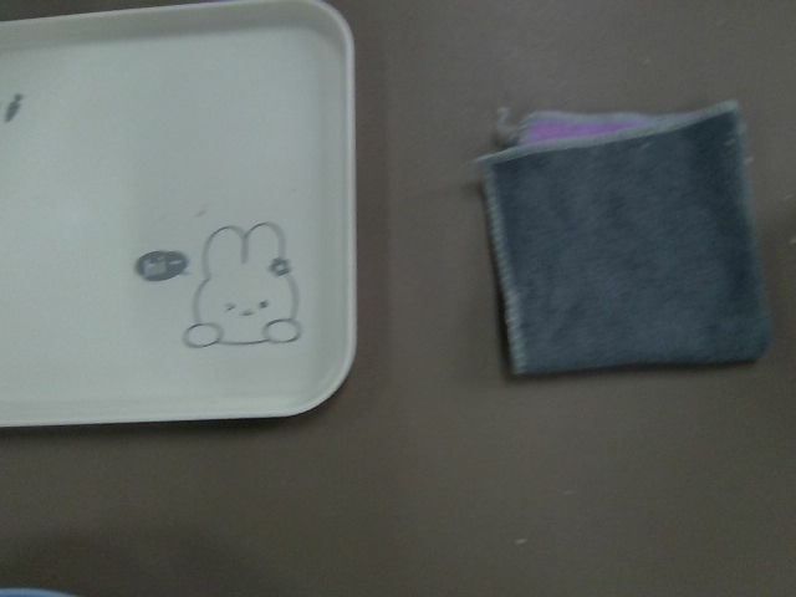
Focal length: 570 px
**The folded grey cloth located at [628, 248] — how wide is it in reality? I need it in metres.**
It measures about 0.122 metres.

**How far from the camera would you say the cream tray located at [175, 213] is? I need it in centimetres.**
About 30.5 centimetres from the camera.

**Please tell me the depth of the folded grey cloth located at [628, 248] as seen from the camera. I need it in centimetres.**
I'd estimate 27.5 centimetres.

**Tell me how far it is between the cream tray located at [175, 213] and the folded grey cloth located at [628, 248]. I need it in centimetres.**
~23.1 centimetres

